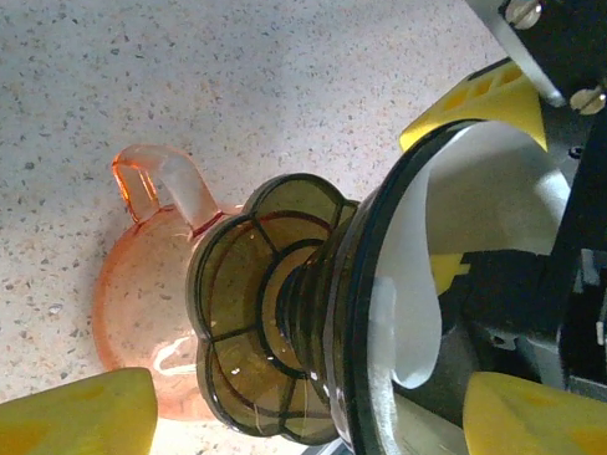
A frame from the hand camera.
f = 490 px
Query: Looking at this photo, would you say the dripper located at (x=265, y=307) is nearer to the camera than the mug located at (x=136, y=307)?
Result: Yep
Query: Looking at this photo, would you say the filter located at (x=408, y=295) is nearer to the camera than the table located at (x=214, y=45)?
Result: Yep
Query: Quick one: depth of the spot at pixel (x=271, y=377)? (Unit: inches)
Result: 6.4in
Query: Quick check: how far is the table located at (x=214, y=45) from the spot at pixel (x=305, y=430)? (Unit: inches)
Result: 8.2in
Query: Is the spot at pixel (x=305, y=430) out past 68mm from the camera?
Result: Yep
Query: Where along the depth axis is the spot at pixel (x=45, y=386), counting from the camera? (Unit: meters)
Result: 0.202m
